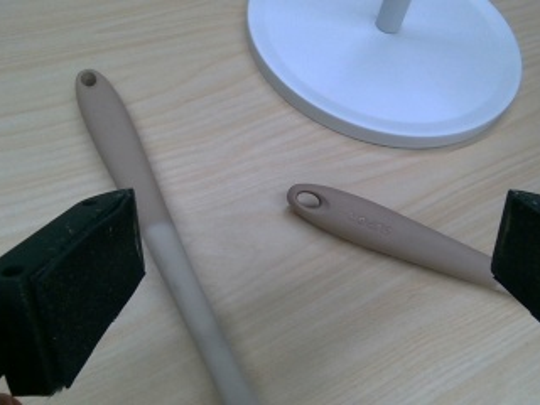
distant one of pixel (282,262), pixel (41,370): Pixel (282,262)
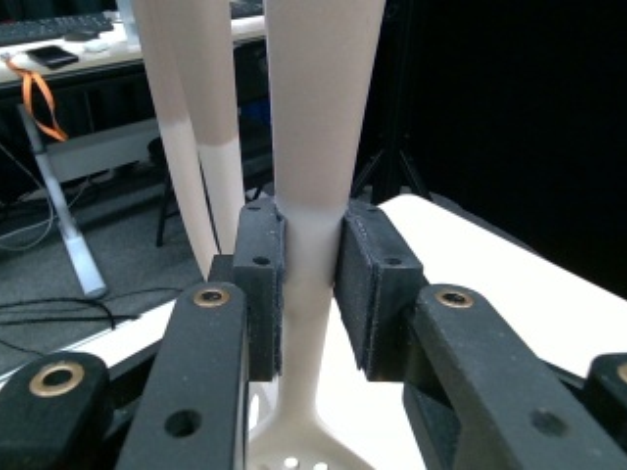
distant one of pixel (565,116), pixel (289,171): Pixel (565,116)
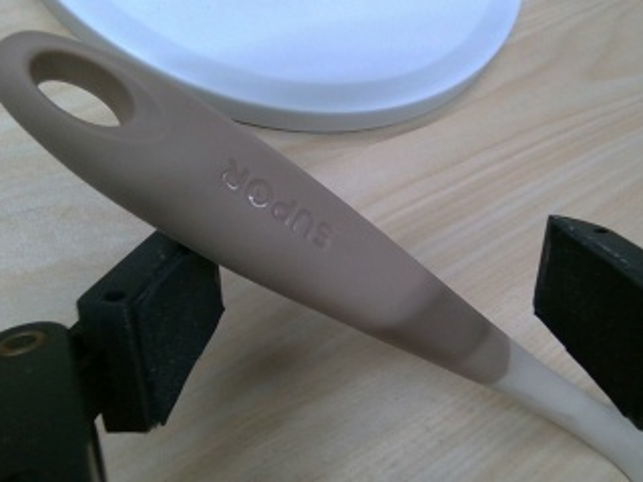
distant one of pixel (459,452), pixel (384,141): Pixel (384,141)
